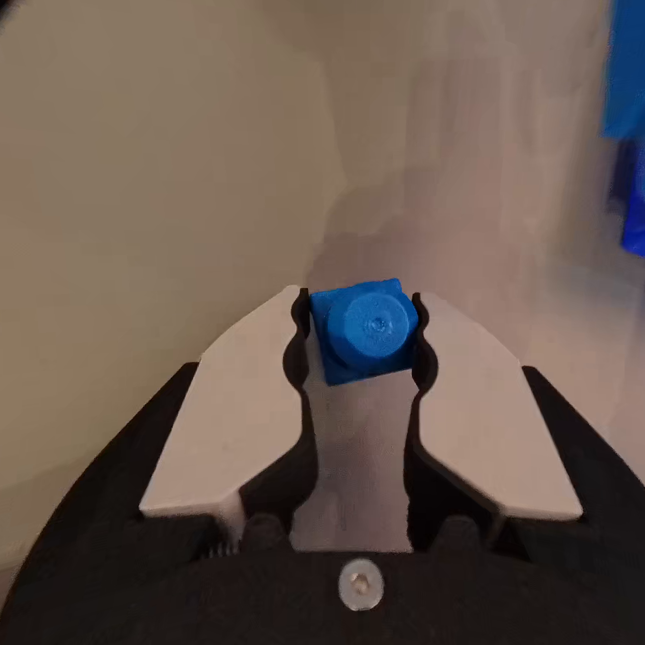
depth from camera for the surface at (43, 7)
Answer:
The camera is 19.4 cm from the surface at (43, 7).
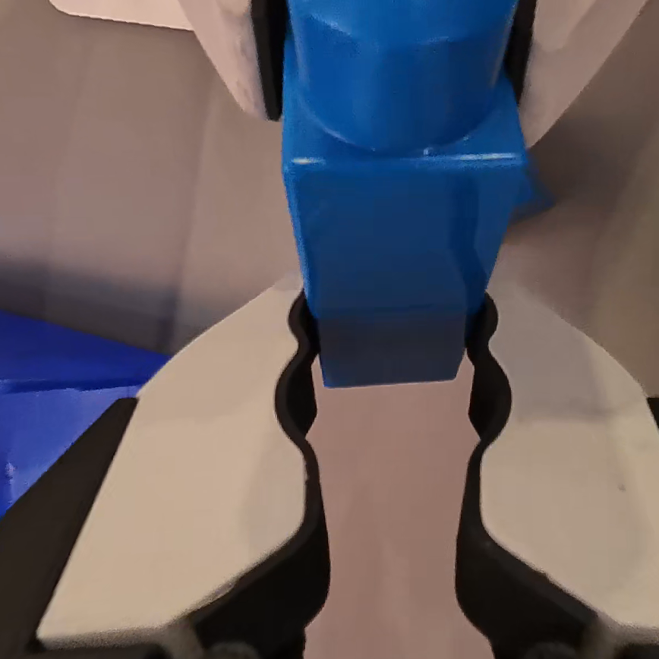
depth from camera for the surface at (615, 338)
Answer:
The camera is 20.5 cm from the surface at (615, 338).
